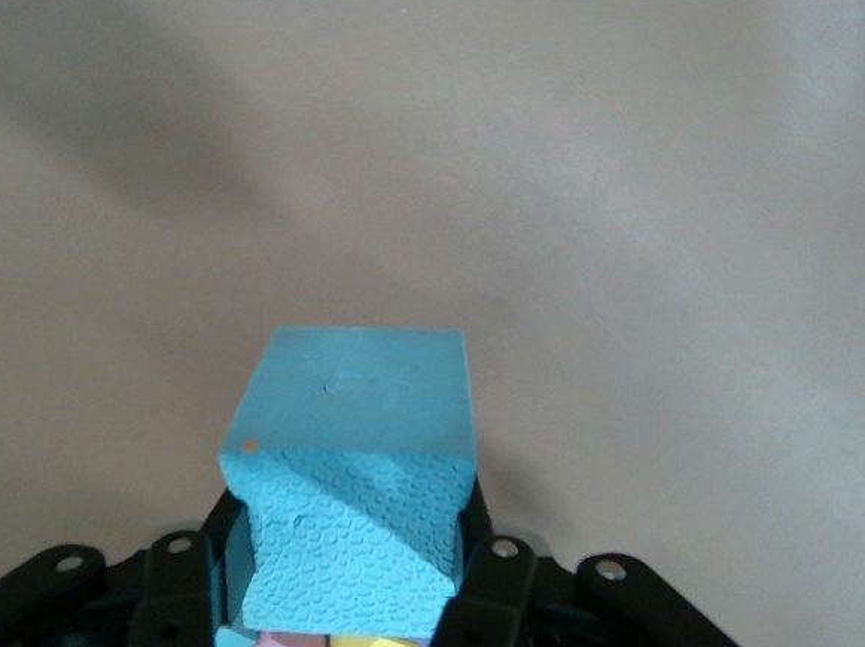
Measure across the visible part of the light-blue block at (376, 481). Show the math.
True span ~ 5.5 cm
Edges: (227, 481), (472, 481)
Apparent span = 472 - 227 = 245 px
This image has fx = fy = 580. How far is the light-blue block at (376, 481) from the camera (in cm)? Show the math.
Depth = focal length * true span / apparent span = 580 * 5.5 / 245 = 13.0 cm
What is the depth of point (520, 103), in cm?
31.8
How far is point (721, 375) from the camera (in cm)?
43.9
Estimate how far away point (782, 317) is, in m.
0.419
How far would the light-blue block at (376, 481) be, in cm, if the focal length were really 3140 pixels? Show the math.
Depth = focal length * true span / apparent span = 3140 * 5.5 / 245 = 70.5 cm
